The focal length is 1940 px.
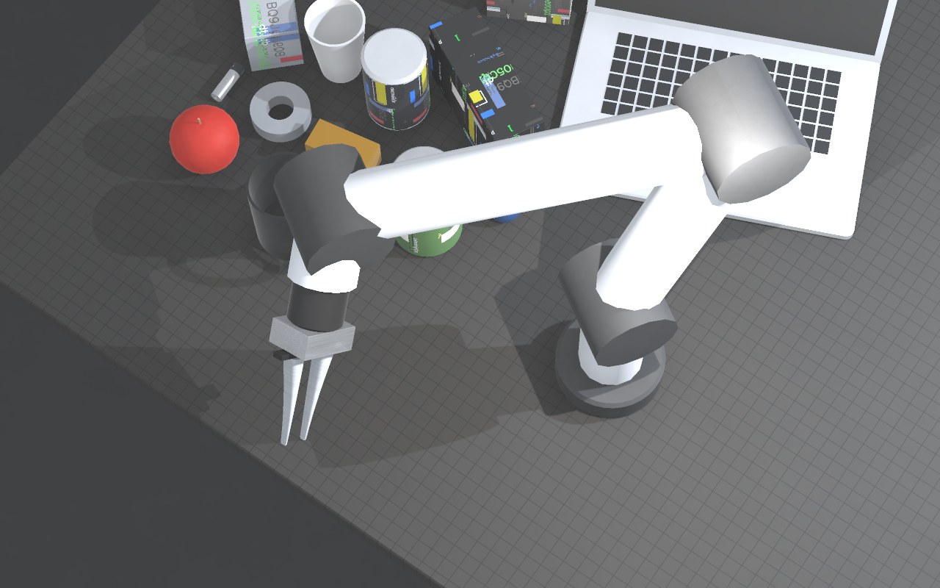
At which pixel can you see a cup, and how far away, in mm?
(336,37), 2278 mm

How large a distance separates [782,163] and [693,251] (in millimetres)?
166

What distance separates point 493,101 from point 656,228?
393mm

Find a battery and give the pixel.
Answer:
(228, 81)

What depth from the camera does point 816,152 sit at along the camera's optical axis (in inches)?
87.24

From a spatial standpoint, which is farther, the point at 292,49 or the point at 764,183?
the point at 292,49

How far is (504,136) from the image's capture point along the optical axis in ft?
6.974

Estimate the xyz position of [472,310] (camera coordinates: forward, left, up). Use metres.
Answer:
(2.154, -0.003, -0.018)

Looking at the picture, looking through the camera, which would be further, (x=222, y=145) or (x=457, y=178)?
(x=222, y=145)

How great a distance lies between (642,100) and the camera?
2.248 m

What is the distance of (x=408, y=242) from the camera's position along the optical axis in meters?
2.154

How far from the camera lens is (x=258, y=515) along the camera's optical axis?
2.985m

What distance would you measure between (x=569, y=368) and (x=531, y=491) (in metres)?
0.137

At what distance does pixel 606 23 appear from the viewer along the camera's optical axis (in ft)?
7.525

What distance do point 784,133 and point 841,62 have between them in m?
0.626

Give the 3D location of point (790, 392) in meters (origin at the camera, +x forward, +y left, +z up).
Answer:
(2.107, -0.347, -0.106)

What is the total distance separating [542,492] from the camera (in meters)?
2.064

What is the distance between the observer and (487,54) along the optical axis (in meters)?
2.170

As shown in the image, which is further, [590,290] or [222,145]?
[222,145]
